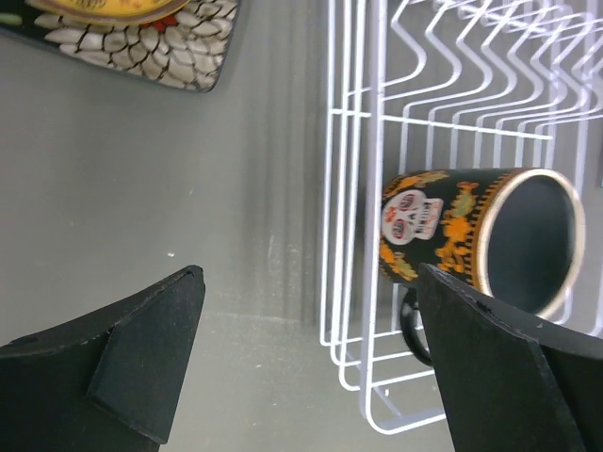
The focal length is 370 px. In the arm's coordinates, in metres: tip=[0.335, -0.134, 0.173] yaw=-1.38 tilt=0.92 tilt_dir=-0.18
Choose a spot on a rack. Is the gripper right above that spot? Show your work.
Rack: pixel (440, 84)
Spot straight below the gripper: (227, 245)
Gap right in the image: about 0.204 m
Gap up in the image: about 0.149 m
Image right, in the arm's axes = (cos(yaw), sin(yaw)) = (cos(-1.38), sin(-1.38)) = (0.190, -0.982)
Image up, in the arm's axes = (-sin(yaw), cos(yaw)) = (0.982, 0.190)
Move = gap right * image right + gap up * image up = 0.204 * (0.190, -0.982) + 0.149 * (0.982, 0.190) = (0.185, -0.172) m
Target = tip + move = (0.335, -0.134) + (0.185, -0.172) = (0.520, -0.306) m
Distance to move = sqrt(0.185^2 + (-0.172)^2) = 0.253 m
Lined up (within 0.02 m)? 0.253 >= 0.02, so no
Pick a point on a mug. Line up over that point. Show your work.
Mug: pixel (505, 230)
Spot straight below the gripper: (227, 245)
Gap right in the image: about 0.139 m
Gap up in the image: about 0.014 m
Image right, in the arm's axes = (cos(yaw), sin(yaw)) = (cos(-1.38), sin(-1.38)) = (0.190, -0.982)
Image up, in the arm's axes = (-sin(yaw), cos(yaw)) = (0.982, 0.190)
Move = gap right * image right + gap up * image up = 0.139 * (0.190, -0.982) + 0.014 * (0.982, 0.190) = (0.040, -0.134) m
Target = tip + move = (0.335, -0.134) + (0.040, -0.134) = (0.375, -0.268) m
Distance to move = sqrt(0.040^2 + (-0.134)^2) = 0.140 m
Lined up before the move (within 0.02 m)? 0.140 >= 0.02, so no
